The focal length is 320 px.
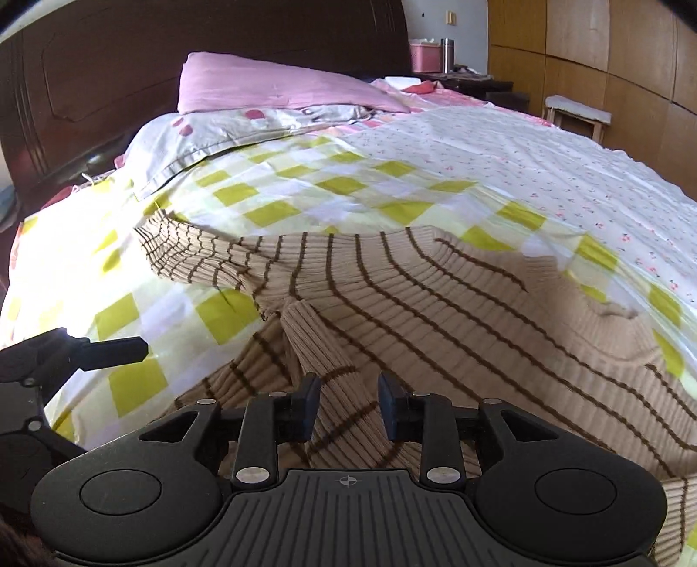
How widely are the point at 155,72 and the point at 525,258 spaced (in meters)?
1.036

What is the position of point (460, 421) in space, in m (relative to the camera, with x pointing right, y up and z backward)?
(0.031, -0.033, -0.082)

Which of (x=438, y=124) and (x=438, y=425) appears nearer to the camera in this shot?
(x=438, y=425)

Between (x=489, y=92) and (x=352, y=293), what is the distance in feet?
4.703

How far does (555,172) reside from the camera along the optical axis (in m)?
0.491

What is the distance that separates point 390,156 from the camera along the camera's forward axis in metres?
0.557

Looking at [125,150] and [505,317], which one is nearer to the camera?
[505,317]

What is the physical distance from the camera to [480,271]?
27.3 cm

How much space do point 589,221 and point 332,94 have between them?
704 millimetres

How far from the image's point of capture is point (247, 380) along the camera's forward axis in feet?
0.692

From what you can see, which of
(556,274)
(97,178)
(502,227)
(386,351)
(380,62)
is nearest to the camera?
(386,351)

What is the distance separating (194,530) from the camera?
0.129 feet

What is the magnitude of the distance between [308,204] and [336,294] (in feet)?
0.596

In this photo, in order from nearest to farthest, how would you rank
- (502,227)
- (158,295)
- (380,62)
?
(158,295) → (502,227) → (380,62)

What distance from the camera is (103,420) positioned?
0.671ft

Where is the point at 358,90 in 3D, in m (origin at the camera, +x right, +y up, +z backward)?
(0.026, 0.598, -0.786)

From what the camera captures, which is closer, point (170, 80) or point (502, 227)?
point (502, 227)

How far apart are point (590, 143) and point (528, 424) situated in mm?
1041

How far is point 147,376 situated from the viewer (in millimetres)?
237

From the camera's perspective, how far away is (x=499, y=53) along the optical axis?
153.6 cm

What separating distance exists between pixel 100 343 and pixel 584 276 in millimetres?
428

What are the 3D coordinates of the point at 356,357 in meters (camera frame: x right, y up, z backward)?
(0.005, -0.039, -0.225)

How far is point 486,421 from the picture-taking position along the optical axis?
0.247 ft
